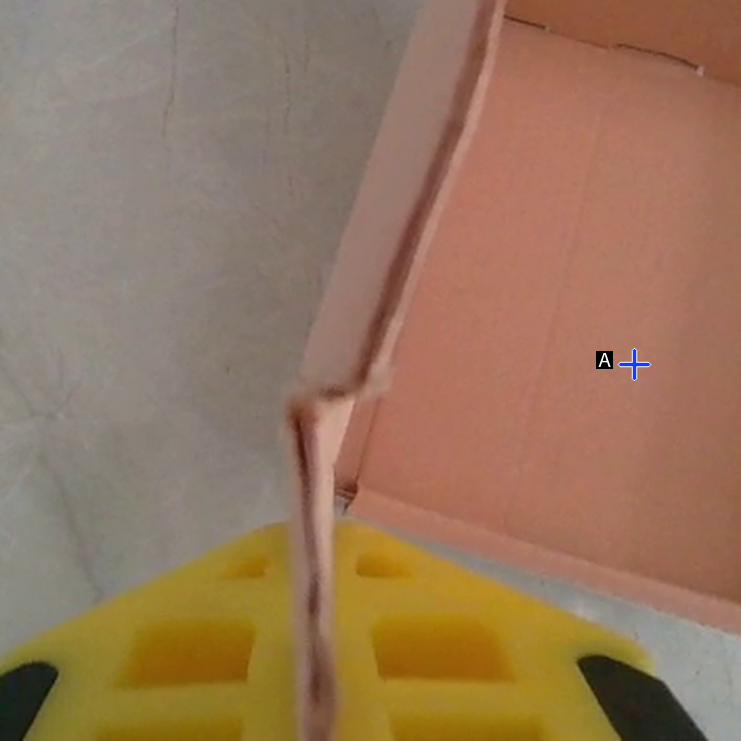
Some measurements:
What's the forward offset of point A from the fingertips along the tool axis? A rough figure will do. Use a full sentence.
Measured along the approach axis, the fingertips are short of point A by 11 cm.
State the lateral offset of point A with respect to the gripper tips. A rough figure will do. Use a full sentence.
With respect to the gripper tips, the lateral displacement of point A is 8 cm to the right.
